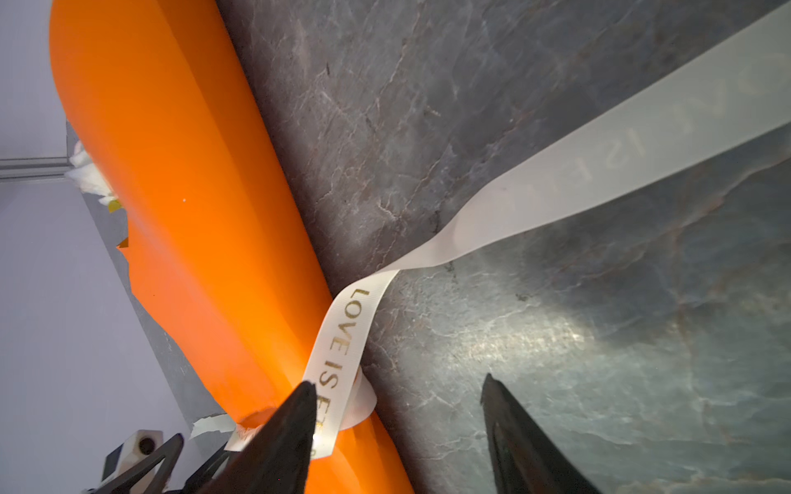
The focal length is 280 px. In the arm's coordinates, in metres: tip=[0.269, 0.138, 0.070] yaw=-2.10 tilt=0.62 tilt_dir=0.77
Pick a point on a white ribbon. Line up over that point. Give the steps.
White ribbon: pixel (721, 101)
Where the gripper would land: (462, 312)
Error right in the image ≈ 0.070 m
Error up in the image ≈ 0.088 m
Image right, in the arm's axes = (cos(yaw), sin(yaw)) = (cos(-2.10), sin(-2.10)) = (-0.505, -0.863)
Image up, in the arm's axes = (-sin(yaw), cos(yaw)) = (0.863, -0.505)
Move = error right × image right + error up × image up = 0.070 × (-0.505, -0.863) + 0.088 × (0.863, -0.505) = (0.041, -0.105) m
New position = tip + move = (0.269, 0.138) + (0.041, -0.105) = (0.310, 0.033) m
Length of the move = √(0.041² + (-0.105)²) = 0.113 m
Lined up before moving (within 0.02 m)? 0.113 ≥ 0.02, so no
